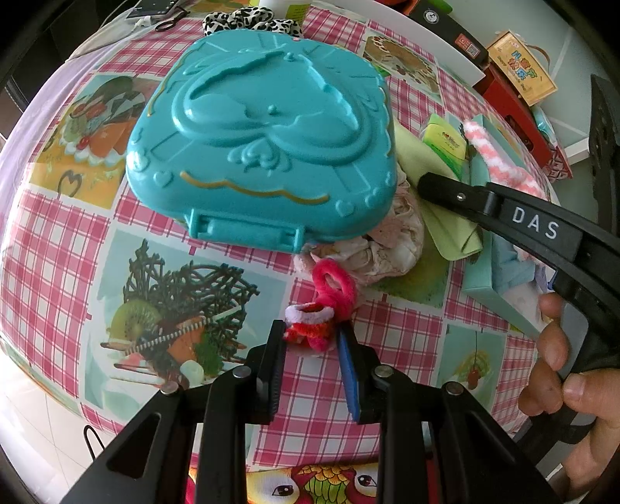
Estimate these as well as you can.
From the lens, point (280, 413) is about 5 inches away.
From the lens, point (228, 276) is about 5 inches away.
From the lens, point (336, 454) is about 5 inches away.
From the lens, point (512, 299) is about 8 inches away.
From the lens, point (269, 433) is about 5 inches away.
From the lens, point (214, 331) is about 5 inches away.
